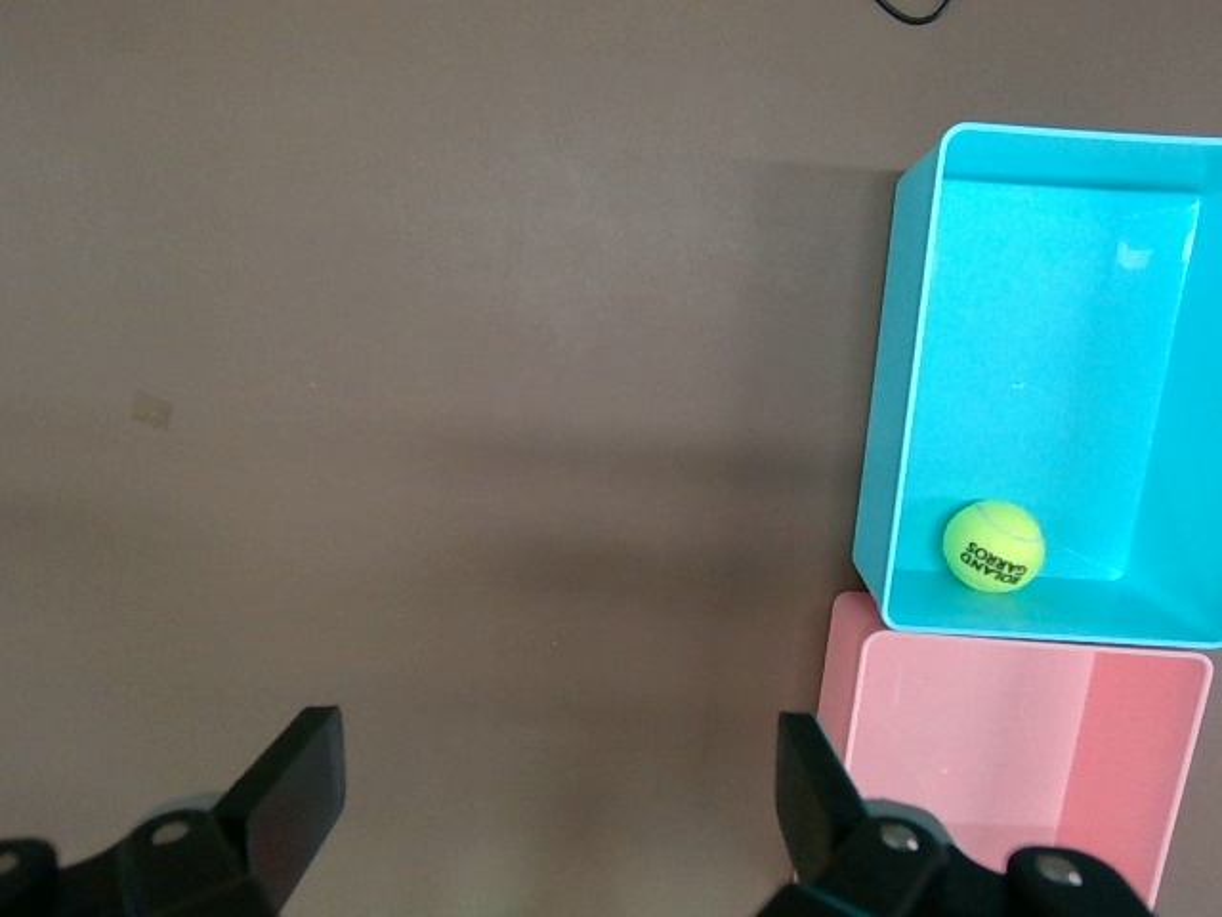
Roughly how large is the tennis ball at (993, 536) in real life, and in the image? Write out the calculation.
Physical span ≈ 6.7 cm
Edge pixels: (993, 501), (993, 591)
Span in the image = 591 − 501 = 90 px
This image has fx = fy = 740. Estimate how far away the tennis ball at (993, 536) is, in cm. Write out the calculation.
Distance from the camera = focal length × physical span ÷ span in the image = 740 × 6.7 ÷ 90 = 55.1 cm
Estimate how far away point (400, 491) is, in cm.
58.4
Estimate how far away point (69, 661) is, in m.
0.614
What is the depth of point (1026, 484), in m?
0.578
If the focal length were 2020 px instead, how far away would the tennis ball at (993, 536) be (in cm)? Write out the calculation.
Distance from the camera = focal length × physical span ÷ span in the image = 2020 × 6.7 ÷ 90 = 150.4 cm
